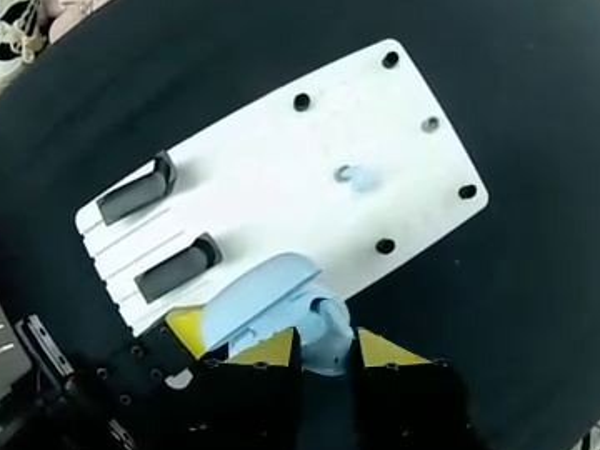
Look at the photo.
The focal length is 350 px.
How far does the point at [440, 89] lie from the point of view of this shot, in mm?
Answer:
approximately 261 mm
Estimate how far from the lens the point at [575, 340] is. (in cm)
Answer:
approximately 27.6 cm
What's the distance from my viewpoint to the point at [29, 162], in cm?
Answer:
approximately 24.5 cm
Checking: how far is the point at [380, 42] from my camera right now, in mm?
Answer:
approximately 258 mm
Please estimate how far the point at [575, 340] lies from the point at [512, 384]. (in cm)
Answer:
approximately 9.3 cm
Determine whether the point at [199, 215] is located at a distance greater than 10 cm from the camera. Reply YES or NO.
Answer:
YES
